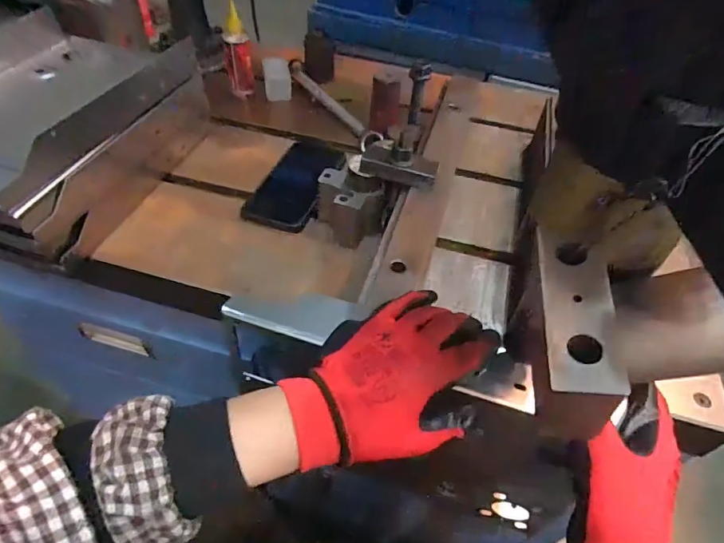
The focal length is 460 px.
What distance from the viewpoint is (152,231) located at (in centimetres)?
51.8

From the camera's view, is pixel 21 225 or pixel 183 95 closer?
pixel 21 225

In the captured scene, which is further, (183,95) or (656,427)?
(183,95)

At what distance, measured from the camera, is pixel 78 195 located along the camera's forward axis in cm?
46.1

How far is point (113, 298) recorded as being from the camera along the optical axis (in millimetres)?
594

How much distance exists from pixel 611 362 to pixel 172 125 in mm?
580

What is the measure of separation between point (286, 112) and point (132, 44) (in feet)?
0.846

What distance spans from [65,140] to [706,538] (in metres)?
1.480

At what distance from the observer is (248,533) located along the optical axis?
513 mm

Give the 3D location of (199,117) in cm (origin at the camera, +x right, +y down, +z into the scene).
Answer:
(-22.4, -21.3, 63.1)

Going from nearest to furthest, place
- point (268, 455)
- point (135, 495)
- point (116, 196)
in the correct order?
1. point (135, 495)
2. point (268, 455)
3. point (116, 196)

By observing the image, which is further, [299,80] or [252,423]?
[299,80]

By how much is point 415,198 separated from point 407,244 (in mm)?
69

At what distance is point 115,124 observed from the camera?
48.3cm

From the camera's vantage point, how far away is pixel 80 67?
633 mm

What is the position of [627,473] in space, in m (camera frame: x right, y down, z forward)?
(0.155, 0.118, 0.266)

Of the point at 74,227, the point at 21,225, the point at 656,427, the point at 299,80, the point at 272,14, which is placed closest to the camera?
the point at 656,427

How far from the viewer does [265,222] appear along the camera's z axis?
546mm

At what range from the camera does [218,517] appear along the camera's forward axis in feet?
1.626

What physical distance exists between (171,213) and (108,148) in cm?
9.4

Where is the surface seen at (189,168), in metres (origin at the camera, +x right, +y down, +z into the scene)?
(-0.235, -0.140, 0.621)

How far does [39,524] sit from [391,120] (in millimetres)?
577

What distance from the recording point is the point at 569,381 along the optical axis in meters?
0.148
